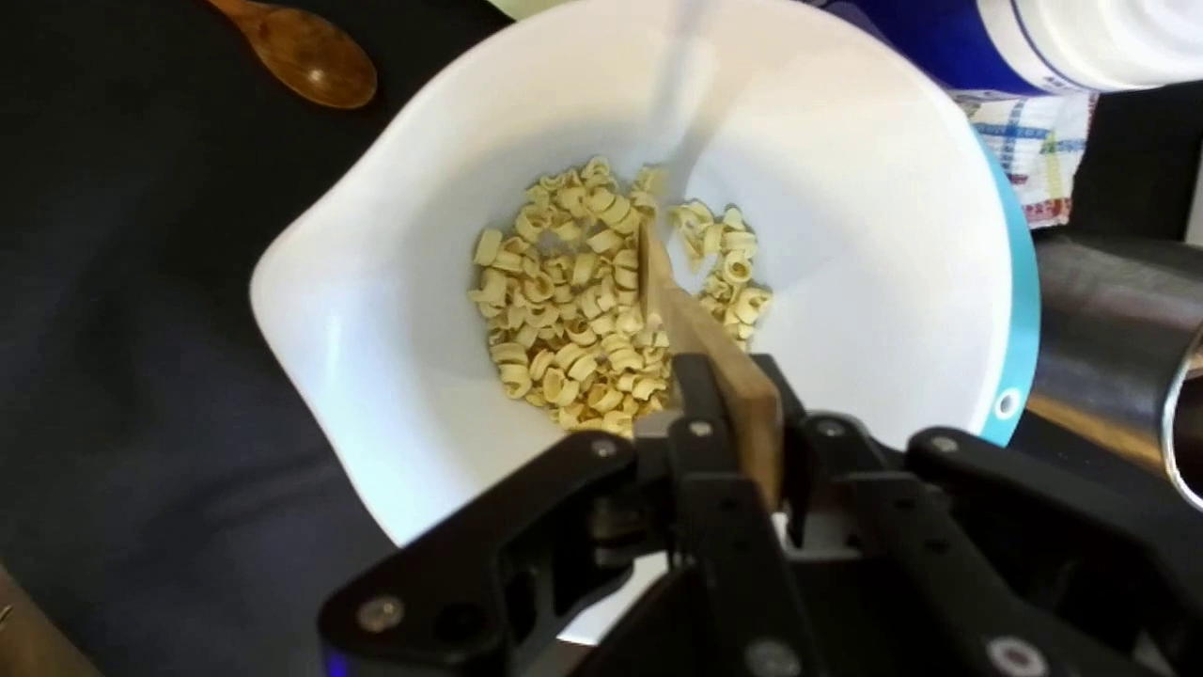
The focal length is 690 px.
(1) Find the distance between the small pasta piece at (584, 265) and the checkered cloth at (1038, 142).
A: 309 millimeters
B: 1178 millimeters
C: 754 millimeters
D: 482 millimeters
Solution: A: 309 millimeters
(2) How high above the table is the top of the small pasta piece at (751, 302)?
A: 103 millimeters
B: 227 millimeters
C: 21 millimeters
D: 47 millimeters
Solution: D: 47 millimeters
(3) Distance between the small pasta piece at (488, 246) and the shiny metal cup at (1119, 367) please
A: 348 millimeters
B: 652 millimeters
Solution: A: 348 millimeters
